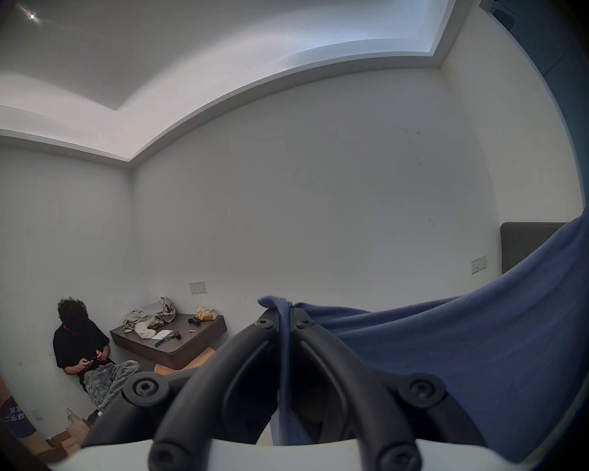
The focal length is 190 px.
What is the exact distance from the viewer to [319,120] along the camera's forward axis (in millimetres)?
1153

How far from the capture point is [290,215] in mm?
1234

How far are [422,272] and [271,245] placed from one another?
3.382 ft

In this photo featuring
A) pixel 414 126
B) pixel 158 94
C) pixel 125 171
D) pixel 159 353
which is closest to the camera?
pixel 159 353

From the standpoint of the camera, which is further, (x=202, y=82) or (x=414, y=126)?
(x=202, y=82)

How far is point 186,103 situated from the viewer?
1255mm

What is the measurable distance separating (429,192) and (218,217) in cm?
149.2

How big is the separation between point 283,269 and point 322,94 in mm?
1275

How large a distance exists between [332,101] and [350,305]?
141.4 centimetres

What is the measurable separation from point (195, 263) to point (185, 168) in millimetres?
808

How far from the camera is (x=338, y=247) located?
1.18m

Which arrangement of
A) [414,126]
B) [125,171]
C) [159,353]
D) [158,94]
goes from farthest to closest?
[125,171], [158,94], [414,126], [159,353]

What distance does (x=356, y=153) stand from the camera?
1.12 m

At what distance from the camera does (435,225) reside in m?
1.04

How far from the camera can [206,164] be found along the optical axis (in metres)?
1.35

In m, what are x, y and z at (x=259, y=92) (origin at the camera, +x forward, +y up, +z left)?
(1.162, 1.070, 0.254)

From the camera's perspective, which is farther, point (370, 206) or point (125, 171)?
point (125, 171)

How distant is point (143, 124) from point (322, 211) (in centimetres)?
194.1

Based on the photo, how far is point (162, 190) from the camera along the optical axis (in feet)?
4.81

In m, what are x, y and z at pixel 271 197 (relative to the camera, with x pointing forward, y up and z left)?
(1.252, 0.253, 0.153)

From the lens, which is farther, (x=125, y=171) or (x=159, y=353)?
(x=125, y=171)

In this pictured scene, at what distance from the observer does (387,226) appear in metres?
1.11

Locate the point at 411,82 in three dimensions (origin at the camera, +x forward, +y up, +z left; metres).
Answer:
(0.975, 1.153, -0.925)
